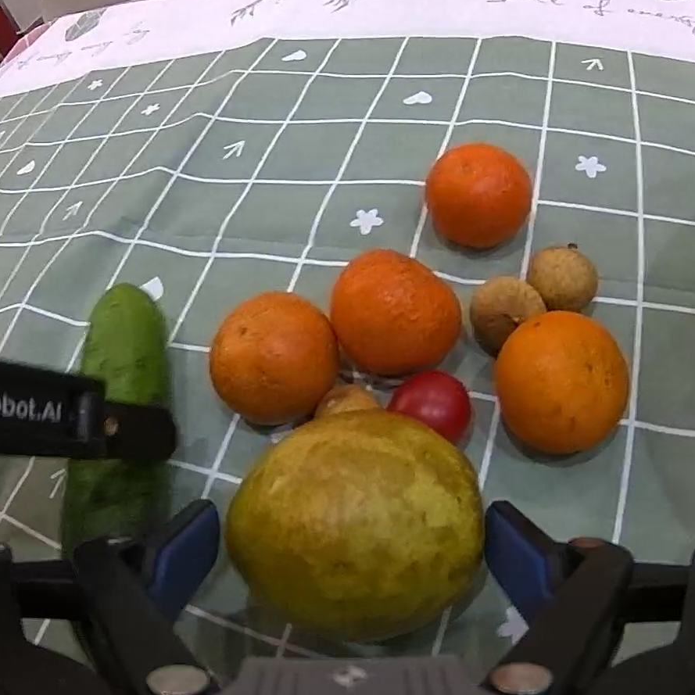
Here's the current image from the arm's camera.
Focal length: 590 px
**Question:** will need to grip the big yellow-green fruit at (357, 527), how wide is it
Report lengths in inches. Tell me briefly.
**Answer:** Approximately 2.3 inches.

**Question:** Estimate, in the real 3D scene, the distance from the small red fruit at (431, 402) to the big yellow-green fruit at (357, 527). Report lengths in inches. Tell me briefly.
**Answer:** About 2.8 inches.

